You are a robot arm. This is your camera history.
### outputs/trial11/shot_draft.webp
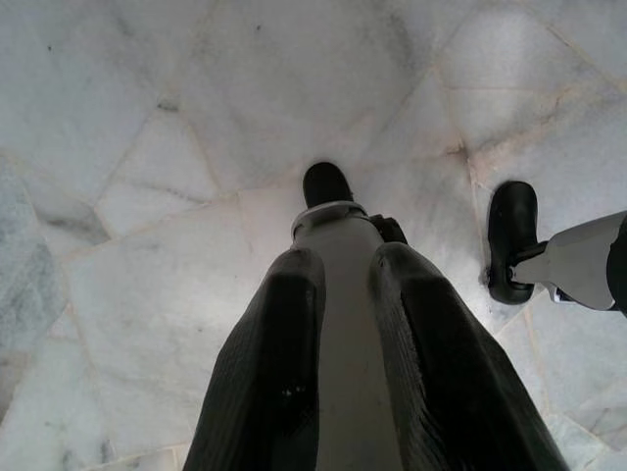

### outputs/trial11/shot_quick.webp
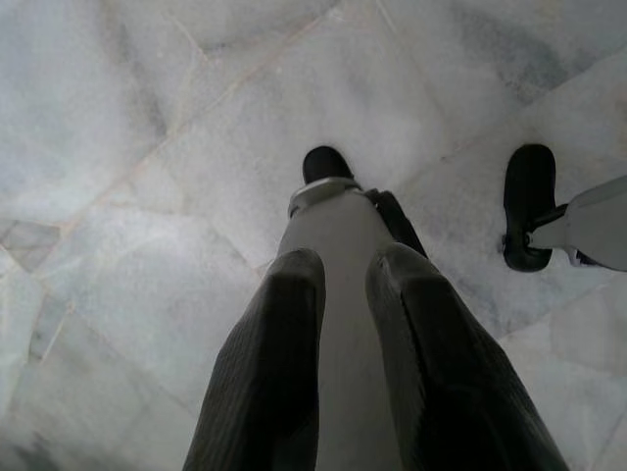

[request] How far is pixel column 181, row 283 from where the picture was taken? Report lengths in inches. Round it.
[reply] Roughly 26 inches
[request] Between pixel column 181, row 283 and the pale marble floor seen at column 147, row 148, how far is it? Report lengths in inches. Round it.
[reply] Roughly 9 inches
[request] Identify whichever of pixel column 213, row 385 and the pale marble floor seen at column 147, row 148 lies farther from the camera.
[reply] The pale marble floor seen at column 147, row 148
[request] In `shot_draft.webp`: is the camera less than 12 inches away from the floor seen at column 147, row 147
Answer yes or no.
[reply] No
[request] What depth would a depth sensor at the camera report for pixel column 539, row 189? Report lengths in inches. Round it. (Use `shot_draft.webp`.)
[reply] Roughly 25 inches
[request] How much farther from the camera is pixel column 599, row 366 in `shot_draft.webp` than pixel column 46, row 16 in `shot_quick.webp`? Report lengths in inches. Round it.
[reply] 4 inches
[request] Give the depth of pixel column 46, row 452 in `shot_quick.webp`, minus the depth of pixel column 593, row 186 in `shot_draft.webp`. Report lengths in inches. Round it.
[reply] 5 inches
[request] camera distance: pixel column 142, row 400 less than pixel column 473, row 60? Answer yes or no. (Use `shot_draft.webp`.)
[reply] No
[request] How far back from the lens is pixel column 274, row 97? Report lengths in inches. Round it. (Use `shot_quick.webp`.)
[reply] Roughly 23 inches
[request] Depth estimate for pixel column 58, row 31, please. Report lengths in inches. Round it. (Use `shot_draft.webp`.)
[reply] Roughly 23 inches
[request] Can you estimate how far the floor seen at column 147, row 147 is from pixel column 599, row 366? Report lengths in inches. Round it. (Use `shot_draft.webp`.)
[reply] Roughly 32 inches
